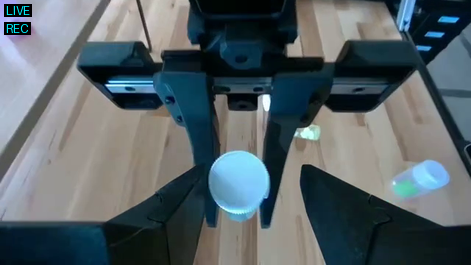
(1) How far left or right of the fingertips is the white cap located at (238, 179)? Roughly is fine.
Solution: 1 centimetre to the left.
